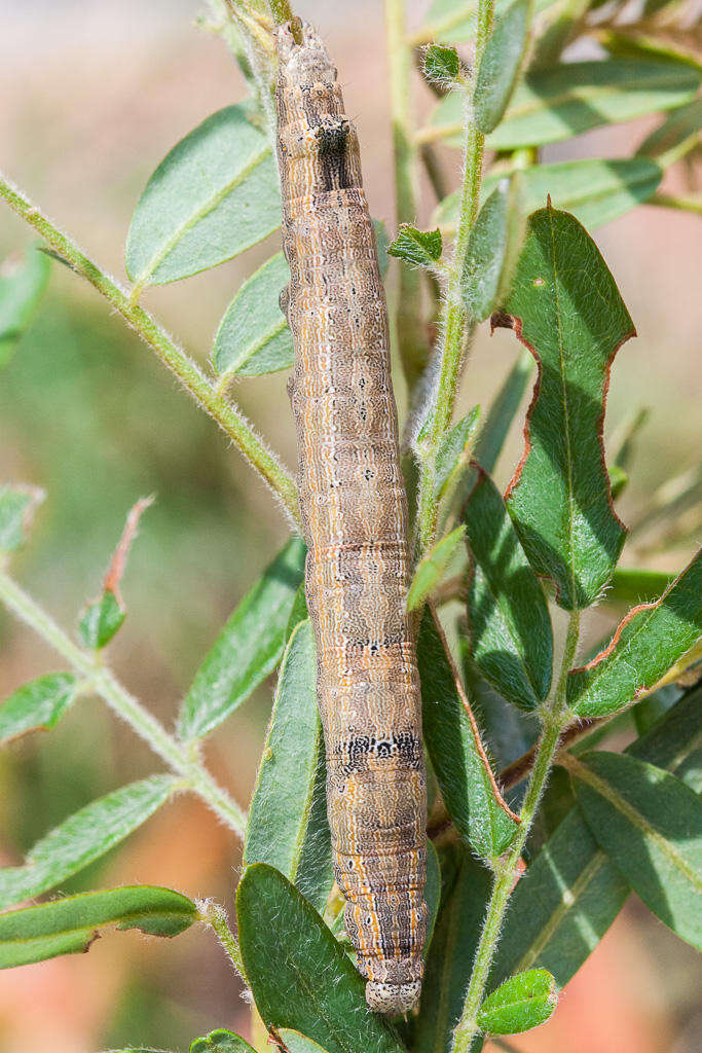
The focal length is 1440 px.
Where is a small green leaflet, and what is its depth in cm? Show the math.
Location: (567, 406)
Edge pixels: (561, 214), (570, 609)
Apparent size = √((570 - 561)² + (609 - 214)²) = 395 px
True size ≈ 2.0 cm
Distance = focal length × true size / apparent size = 1440 × 2.0 / 395 = 7.3 cm
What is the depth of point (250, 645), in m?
0.09
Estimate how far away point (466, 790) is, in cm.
7.3
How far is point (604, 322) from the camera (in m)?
0.07
